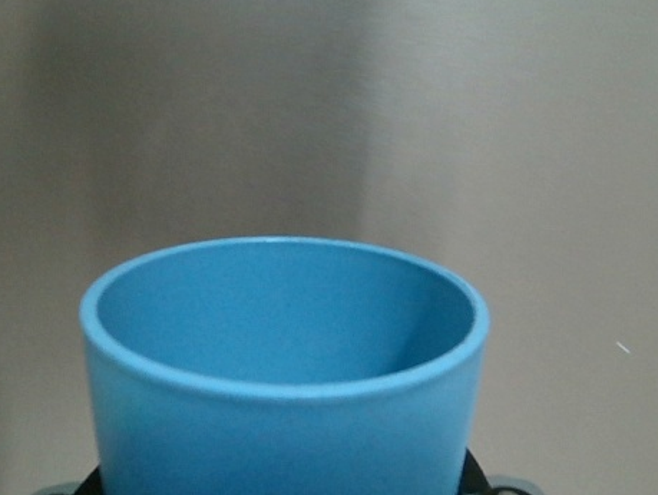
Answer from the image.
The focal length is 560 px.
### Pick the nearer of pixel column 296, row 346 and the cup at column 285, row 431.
the cup at column 285, row 431

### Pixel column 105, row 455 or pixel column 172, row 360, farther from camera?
pixel column 172, row 360

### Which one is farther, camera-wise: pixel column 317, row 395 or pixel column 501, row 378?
pixel column 501, row 378

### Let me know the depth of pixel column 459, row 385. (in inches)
around 4.2 inches

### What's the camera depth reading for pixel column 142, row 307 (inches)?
around 5.1 inches

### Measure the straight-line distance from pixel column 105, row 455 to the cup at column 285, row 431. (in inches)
around 1.6 inches

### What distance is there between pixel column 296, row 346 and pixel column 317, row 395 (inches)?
around 2.7 inches

